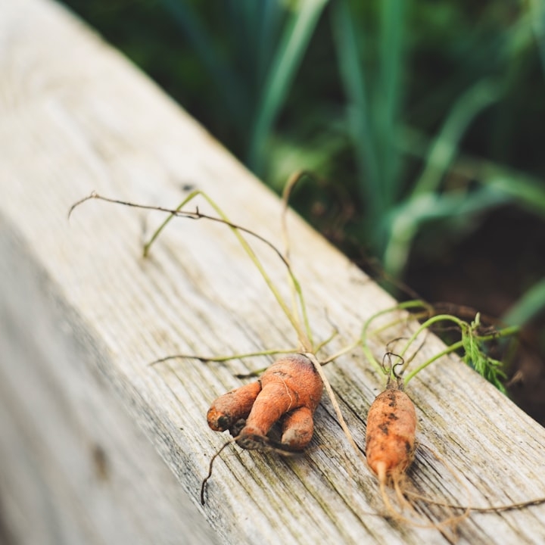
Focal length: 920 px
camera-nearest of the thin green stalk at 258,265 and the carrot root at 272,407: The carrot root
